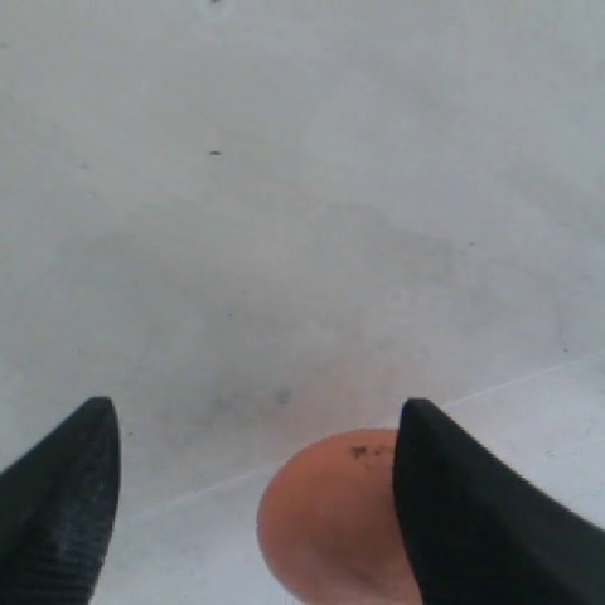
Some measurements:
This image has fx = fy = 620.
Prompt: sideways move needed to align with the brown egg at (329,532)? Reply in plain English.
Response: In the left-right direction, the brown egg at (329,532) is displaced from the claw by 1.3 centimeters right.

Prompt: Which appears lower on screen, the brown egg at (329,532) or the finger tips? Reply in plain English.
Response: The brown egg at (329,532) is lower in the picture.

